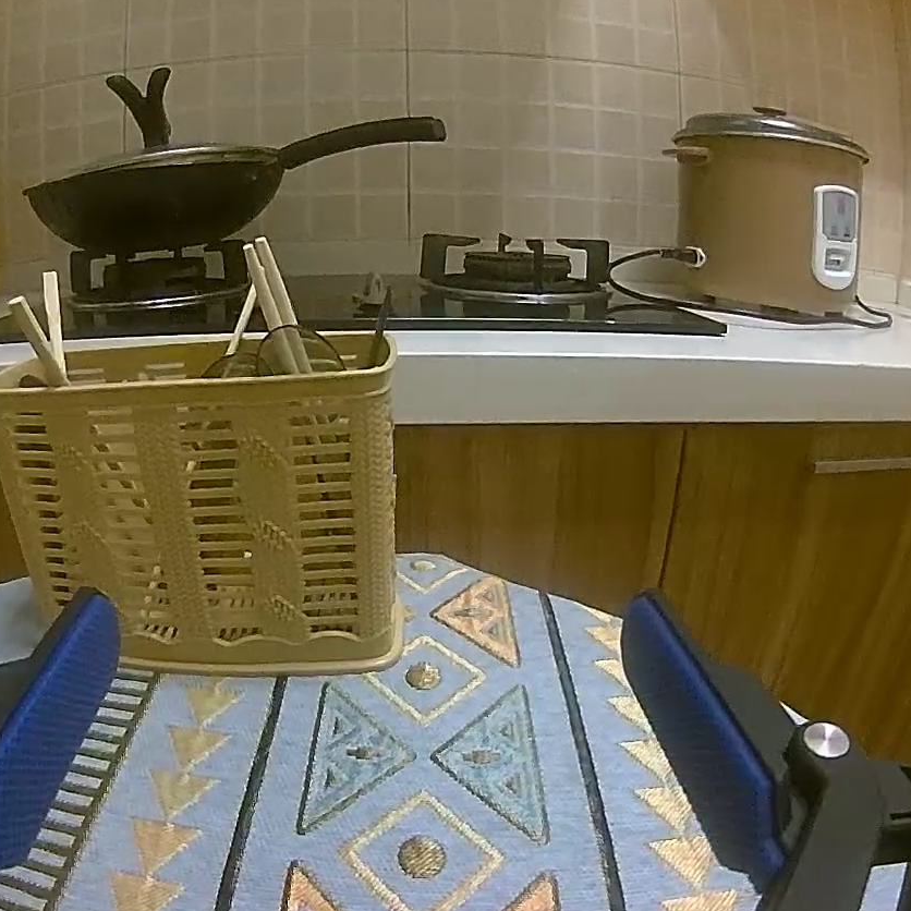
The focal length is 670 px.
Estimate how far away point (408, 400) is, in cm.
45.6
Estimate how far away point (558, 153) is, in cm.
95.6
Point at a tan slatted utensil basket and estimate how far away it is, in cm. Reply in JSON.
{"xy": [229, 513], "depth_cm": 27.2}
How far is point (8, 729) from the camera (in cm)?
7.0
